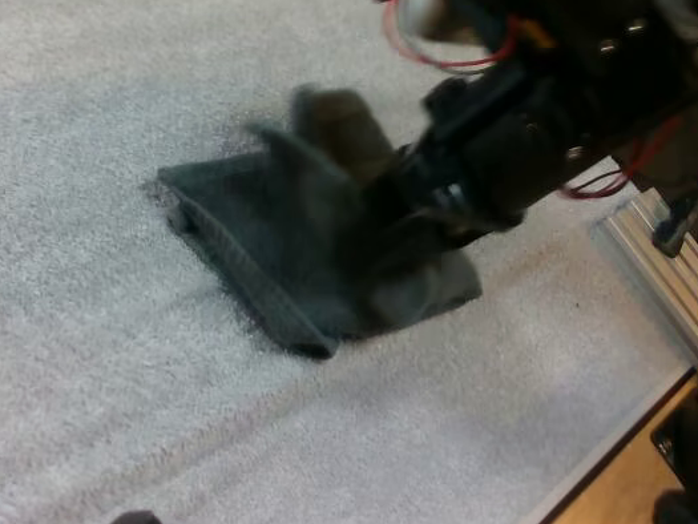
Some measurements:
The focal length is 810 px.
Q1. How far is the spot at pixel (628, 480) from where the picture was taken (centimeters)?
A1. 47.2 cm

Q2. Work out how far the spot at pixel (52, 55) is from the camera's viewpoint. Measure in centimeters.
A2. 40.2 cm

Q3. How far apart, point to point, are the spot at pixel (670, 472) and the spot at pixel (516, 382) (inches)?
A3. 4.6 in

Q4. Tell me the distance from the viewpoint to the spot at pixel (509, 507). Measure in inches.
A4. 16.6 in

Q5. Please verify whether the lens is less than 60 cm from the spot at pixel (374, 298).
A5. Yes

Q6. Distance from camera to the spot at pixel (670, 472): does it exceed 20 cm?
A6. Yes

